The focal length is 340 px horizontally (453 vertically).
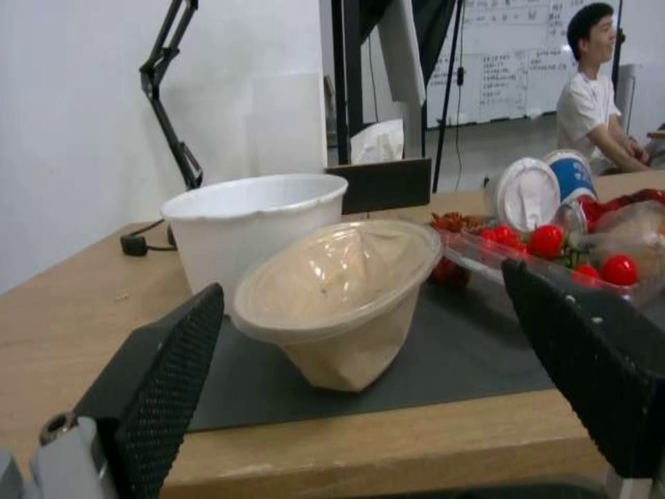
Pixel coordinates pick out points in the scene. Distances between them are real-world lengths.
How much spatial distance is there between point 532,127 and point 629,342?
10.722 ft

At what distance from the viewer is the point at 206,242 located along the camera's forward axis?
32.5cm

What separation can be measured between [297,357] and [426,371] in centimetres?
10.3

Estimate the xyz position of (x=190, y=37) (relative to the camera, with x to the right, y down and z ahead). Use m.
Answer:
(-0.310, -0.349, 0.719)

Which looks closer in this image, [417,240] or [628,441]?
[628,441]

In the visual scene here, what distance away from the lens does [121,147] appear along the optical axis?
77.0 cm

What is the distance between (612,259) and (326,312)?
284 millimetres

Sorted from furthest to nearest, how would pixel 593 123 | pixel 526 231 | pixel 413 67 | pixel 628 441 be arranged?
pixel 593 123 > pixel 413 67 > pixel 526 231 > pixel 628 441

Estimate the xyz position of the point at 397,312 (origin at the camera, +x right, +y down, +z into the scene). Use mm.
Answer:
(43, 30, 230)

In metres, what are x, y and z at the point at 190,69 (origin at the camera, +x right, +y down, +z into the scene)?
(-0.316, -0.302, 0.734)

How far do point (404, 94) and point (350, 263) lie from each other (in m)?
1.214

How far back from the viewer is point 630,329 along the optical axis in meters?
0.074

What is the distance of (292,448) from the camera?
0.209m

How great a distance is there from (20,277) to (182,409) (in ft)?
3.377

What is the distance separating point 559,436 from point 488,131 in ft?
9.772

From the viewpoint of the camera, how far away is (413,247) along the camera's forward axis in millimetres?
312

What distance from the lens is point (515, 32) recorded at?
7.873 ft

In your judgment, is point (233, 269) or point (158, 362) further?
point (233, 269)

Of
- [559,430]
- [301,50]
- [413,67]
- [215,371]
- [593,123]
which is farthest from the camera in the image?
[593,123]

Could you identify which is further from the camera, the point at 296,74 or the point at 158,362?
the point at 296,74

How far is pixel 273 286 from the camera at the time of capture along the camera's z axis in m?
0.273

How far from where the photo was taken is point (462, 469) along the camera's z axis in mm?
198

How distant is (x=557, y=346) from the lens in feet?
0.293
